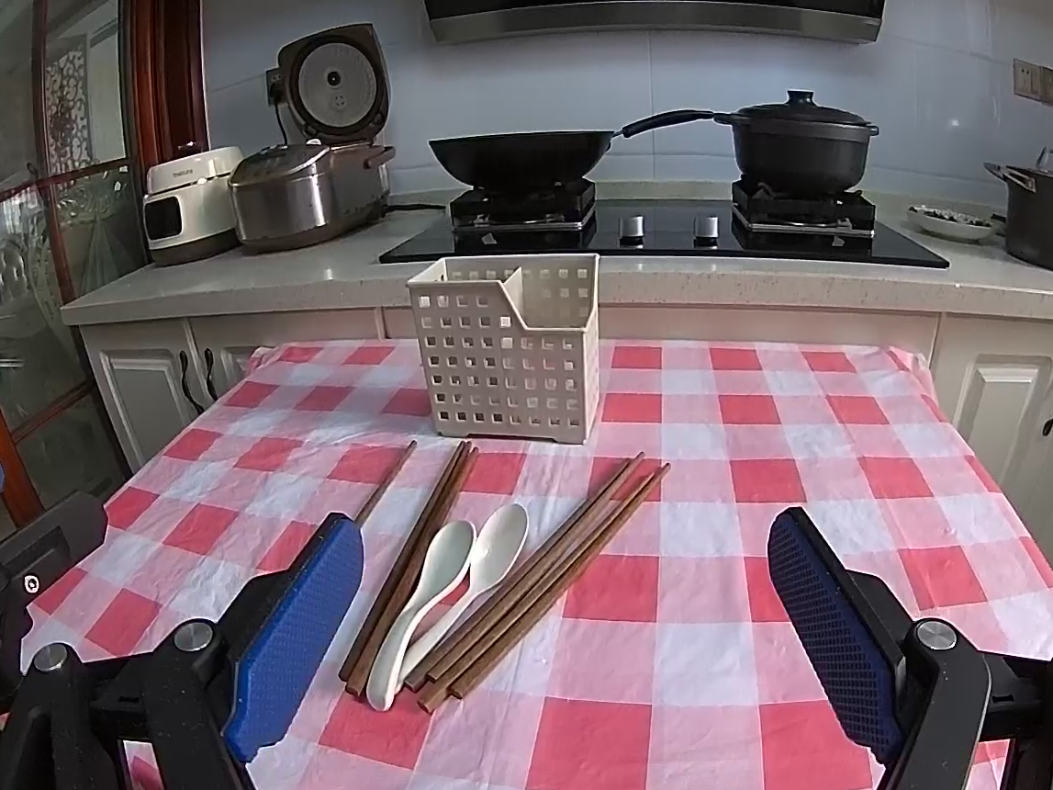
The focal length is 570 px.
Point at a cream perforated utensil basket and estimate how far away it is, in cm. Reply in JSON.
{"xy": [505, 330], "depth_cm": 45.2}
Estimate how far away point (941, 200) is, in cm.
107.0
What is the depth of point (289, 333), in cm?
76.3
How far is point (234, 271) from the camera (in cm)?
83.9
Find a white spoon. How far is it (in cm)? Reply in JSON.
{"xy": [443, 566], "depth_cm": 34.4}
